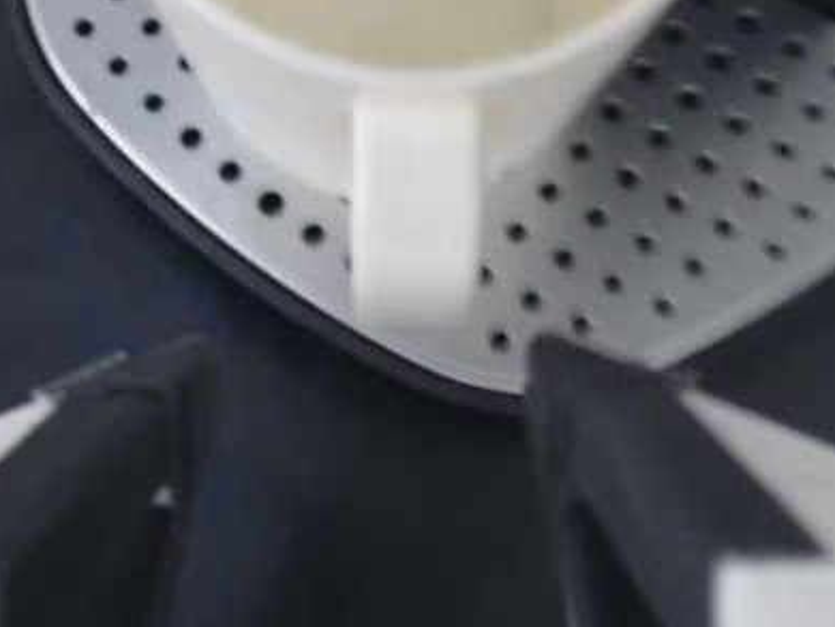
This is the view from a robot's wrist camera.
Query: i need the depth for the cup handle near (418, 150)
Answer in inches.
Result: 6.2 in.
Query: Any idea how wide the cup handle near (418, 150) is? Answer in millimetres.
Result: 15 mm.
